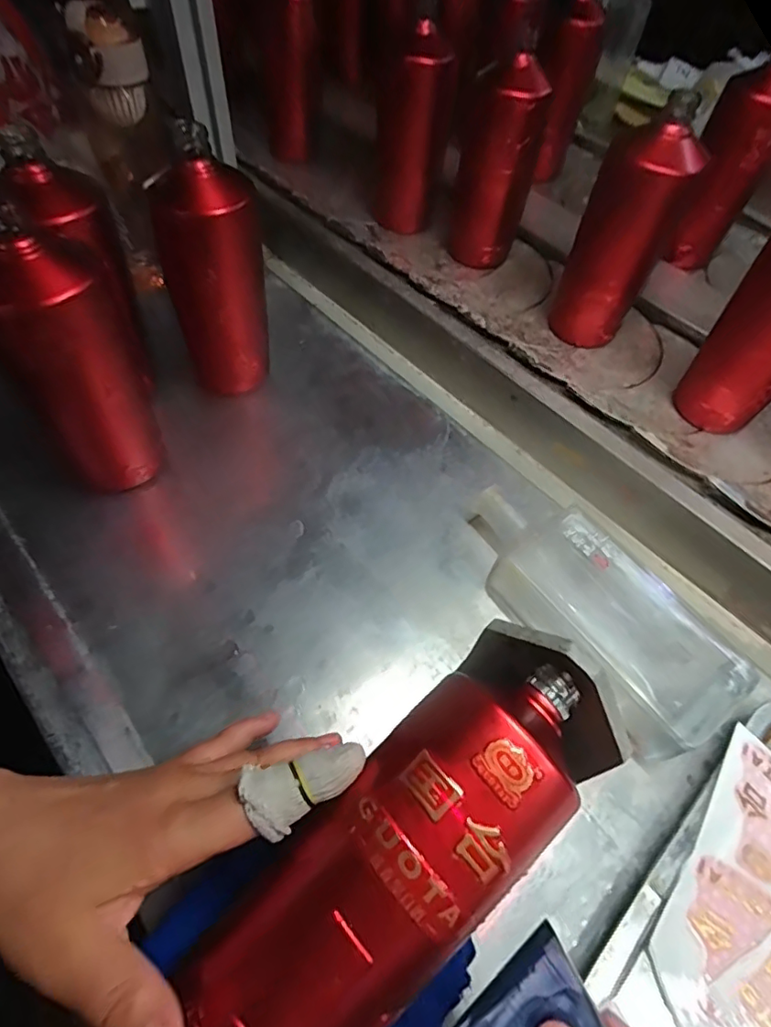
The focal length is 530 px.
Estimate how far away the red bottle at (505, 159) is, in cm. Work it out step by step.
Edges: (525, 50), (473, 269)
Actual size ~ 25.3 cm
Size in pixels = sqrt((525 - 473)**2 + (269 - 50)**2) = 225 px
Depth = focal length * actual size / size in pixels = 530 * 25.3 / 225 = 59.6 cm
